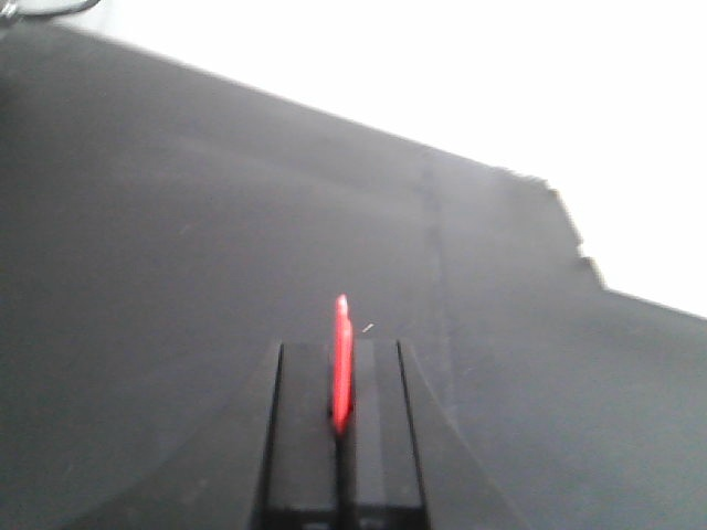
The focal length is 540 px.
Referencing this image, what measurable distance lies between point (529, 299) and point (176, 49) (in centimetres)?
45.5

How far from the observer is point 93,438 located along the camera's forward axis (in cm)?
23.3

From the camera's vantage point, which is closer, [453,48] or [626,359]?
[626,359]

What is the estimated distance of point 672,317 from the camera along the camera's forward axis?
0.461 m

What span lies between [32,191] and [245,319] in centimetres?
17.0

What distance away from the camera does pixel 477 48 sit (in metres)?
0.587

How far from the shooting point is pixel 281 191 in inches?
17.79

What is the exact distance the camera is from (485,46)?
585 mm

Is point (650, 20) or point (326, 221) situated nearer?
point (326, 221)

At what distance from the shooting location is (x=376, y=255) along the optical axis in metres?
0.417

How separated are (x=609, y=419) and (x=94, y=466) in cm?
29.1

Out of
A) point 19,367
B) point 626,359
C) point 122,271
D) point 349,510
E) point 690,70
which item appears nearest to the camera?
point 349,510

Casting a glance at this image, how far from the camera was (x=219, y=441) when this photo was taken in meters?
0.081

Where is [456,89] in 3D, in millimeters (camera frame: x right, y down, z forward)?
(129, -168, 612)

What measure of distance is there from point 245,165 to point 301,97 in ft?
0.609

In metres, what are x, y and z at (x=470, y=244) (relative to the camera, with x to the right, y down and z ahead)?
(0.112, 0.004, 0.472)

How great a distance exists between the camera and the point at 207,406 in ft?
0.861

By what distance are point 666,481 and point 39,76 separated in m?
0.564

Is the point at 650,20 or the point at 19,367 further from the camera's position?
the point at 650,20

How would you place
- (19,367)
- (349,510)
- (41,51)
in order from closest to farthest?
(349,510) → (19,367) → (41,51)

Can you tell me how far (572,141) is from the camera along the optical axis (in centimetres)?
62.7

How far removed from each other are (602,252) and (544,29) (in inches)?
9.73

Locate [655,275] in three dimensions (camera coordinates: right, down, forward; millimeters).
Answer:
(260, 29, 455)
